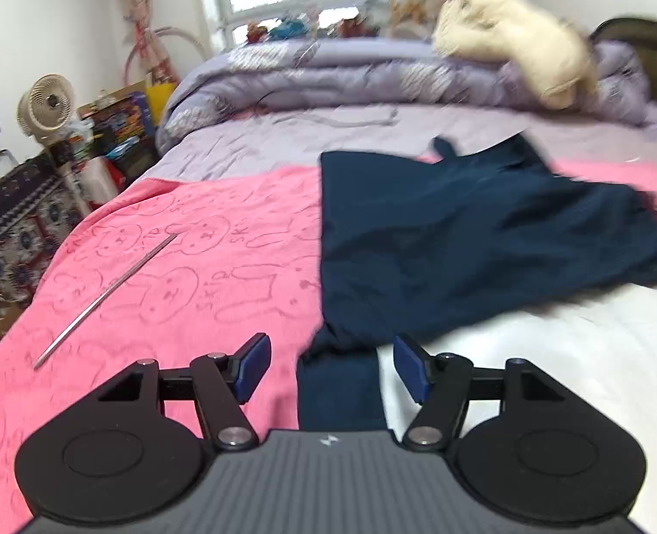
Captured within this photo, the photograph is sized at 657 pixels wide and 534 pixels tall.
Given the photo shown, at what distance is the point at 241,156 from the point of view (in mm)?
614

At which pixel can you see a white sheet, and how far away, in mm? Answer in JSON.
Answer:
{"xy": [547, 329], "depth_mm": 178}

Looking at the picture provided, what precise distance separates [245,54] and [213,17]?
1978mm

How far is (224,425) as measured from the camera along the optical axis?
0.211 feet

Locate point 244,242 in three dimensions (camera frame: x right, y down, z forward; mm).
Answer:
(-88, -26, 333)

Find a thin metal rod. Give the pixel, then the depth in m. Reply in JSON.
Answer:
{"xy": [105, 295], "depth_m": 0.281}

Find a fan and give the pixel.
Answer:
[44, 104]

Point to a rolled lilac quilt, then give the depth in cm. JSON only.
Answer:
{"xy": [373, 78], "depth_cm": 81.4}

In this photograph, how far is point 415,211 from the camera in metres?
0.264

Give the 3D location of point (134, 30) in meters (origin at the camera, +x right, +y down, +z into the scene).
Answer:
(-1.465, -1.770, 1.611)

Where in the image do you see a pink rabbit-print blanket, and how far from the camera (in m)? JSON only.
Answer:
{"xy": [192, 268], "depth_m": 0.306}

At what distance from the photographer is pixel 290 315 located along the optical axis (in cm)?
23.7

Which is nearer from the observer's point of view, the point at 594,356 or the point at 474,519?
the point at 474,519

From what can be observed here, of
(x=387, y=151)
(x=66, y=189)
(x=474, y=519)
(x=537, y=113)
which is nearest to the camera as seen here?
(x=474, y=519)

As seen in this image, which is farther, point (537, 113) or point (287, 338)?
point (537, 113)

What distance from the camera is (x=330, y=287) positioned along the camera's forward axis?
22.8 centimetres

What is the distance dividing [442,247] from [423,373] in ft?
0.513

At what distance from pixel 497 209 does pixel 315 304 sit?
17.4cm

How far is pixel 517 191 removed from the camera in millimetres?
268

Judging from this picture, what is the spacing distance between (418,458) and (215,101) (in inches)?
41.72

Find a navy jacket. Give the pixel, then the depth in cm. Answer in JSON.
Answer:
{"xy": [460, 239], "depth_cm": 23.9}

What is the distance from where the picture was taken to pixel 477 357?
0.550ft

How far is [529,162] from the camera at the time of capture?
37.2 centimetres
